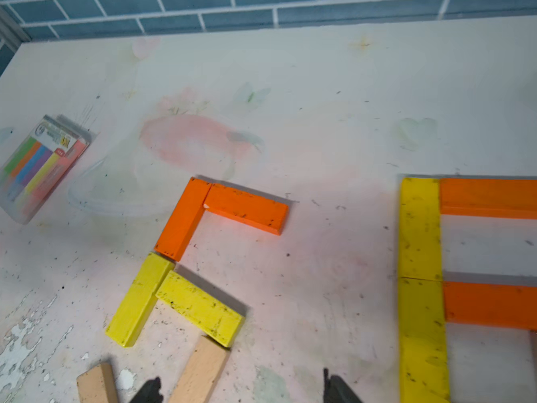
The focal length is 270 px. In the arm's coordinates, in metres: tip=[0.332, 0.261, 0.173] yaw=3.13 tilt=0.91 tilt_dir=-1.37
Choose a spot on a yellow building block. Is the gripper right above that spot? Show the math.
Yellow building block: pixel (418, 223)
Where the gripper would land: (282, 373)
Offset right in the image ≈ 0.127 m
Offset up in the image ≈ 0.113 m
Image right, in the arm's axes = (cos(yaw), sin(yaw)) = (cos(3.13), sin(3.13)) = (-1.000, 0.012)
Image up, in the arm's axes = (-sin(yaw), cos(yaw)) = (-0.012, -1.000)
Move = offset right * image right + offset up * image up = 0.127 * (-1.000, 0.012) + 0.113 * (-0.012, -1.000) = (-0.128, -0.111) m
New position = tip + move = (0.332, 0.261) + (-0.128, -0.111) = (0.204, 0.150) m
Length of the move = sqrt((-0.128)^2 + (-0.111)^2) = 0.169 m
Lined up (within 0.02 m)? 0.169 >= 0.02, so no
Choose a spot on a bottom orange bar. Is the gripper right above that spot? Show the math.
Bottom orange bar: pixel (530, 308)
Where the gripper would land: (282, 373)
Offset right in the image ≈ 0.186 m
Offset up in the image ≈ 0.044 m
Image right, in the arm's axes = (cos(yaw), sin(yaw)) = (cos(3.13), sin(3.13)) = (-1.000, 0.012)
Image up, in the arm's axes = (-sin(yaw), cos(yaw)) = (-0.012, -1.000)
Move = offset right * image right + offset up * image up = 0.186 * (-1.000, 0.012) + 0.044 * (-0.012, -1.000) = (-0.187, -0.042) m
New position = tip + move = (0.332, 0.261) + (-0.187, -0.042) = (0.145, 0.219) m
Length of the move = sqrt((-0.187)^2 + (-0.042)^2) = 0.192 m
Lined up (within 0.02 m)? 0.192 >= 0.02, so no
